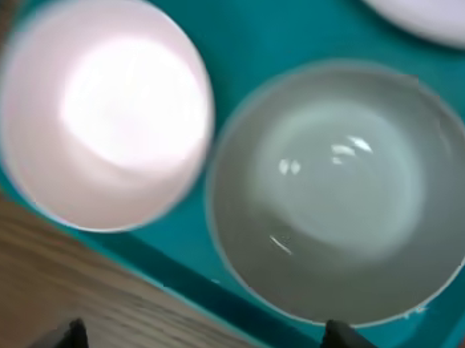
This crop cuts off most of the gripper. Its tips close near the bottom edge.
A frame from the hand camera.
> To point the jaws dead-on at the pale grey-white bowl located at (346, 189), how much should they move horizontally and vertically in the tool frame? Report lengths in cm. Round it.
right by 8, then down by 3
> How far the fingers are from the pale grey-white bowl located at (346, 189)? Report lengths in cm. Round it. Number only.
16
